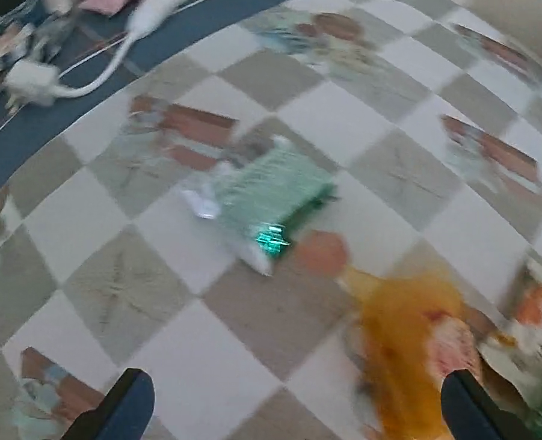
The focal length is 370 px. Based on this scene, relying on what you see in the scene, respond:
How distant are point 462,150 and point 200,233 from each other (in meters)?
0.200

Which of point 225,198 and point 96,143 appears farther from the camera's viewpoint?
point 96,143

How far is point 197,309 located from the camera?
19.7 cm

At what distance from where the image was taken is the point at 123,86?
283 millimetres

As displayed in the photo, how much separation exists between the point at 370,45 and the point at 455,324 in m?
0.264

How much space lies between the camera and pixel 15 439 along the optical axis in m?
0.155

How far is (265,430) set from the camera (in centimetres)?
16.7

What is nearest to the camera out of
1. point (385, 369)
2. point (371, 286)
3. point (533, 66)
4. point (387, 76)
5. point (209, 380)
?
point (385, 369)

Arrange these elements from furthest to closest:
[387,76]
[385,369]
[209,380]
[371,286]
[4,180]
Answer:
[387,76] → [4,180] → [371,286] → [209,380] → [385,369]

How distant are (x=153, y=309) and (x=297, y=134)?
0.149m

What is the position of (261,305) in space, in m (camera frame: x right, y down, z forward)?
(-0.005, 0.047, 0.199)

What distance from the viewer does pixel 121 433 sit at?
3.13 inches

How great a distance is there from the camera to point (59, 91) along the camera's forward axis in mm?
273

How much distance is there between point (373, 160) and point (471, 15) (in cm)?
29.7

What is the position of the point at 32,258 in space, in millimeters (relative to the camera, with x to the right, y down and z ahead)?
(-161, 20, 211)

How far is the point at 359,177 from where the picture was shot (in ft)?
0.781

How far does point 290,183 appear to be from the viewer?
0.204 meters

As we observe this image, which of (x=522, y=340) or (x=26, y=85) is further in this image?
(x=26, y=85)

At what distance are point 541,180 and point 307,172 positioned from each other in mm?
202

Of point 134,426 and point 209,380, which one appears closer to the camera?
point 134,426

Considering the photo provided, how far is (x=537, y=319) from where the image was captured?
17.2 centimetres

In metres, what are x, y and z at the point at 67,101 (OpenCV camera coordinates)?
(-0.178, -0.109, 0.279)

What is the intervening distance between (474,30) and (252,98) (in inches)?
11.31
